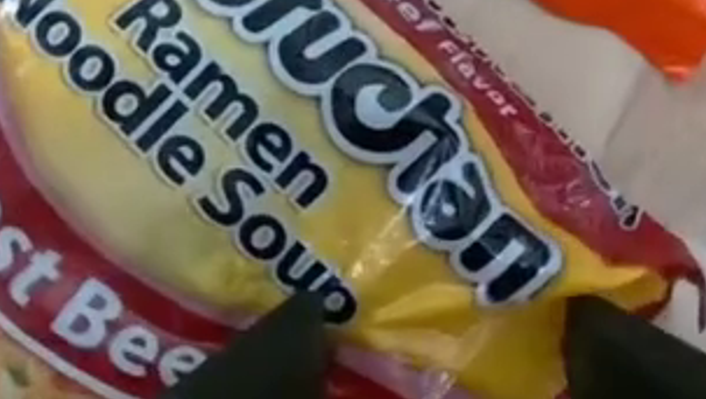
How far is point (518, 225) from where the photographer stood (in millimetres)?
90

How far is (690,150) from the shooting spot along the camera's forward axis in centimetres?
13.2

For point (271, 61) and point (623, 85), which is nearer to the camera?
point (271, 61)

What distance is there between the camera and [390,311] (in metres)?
0.092

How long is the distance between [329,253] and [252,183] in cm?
1.2

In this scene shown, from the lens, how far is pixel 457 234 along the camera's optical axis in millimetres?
91

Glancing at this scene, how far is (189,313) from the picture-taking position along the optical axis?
0.093 metres

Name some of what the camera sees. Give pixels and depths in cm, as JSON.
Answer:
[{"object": "red-and-yellow Maruchan packet", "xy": [252, 171], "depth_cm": 9.2}]

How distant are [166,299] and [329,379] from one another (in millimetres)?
22

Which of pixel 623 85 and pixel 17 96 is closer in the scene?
pixel 17 96

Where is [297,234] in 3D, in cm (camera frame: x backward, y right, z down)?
(-9.2, -0.7, 0.4)

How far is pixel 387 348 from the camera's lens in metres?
0.093

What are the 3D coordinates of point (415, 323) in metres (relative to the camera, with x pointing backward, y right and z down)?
(-0.092, 0.008, 0.015)

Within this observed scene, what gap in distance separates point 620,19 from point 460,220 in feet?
0.221

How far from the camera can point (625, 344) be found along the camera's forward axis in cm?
8.6

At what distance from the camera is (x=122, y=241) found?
9.3cm

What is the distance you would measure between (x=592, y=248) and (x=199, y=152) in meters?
0.050
